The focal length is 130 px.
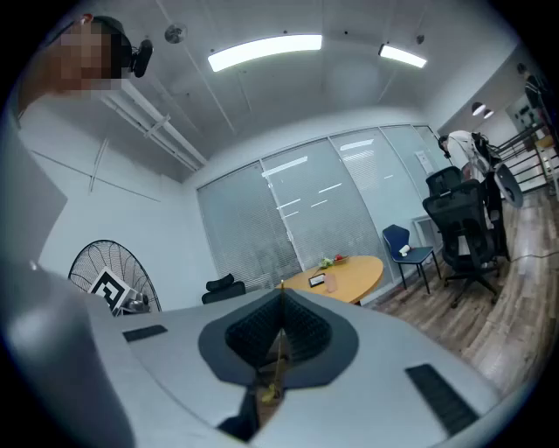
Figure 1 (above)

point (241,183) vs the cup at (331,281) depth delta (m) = 1.07
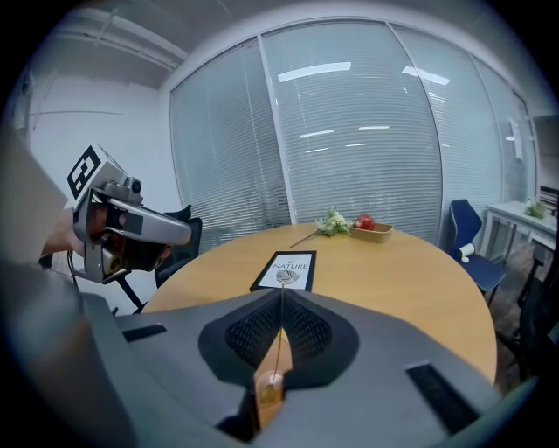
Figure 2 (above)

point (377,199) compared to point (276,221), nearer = point (377,199)
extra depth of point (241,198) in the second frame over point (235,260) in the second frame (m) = 0.47
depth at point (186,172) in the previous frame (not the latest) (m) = 1.93
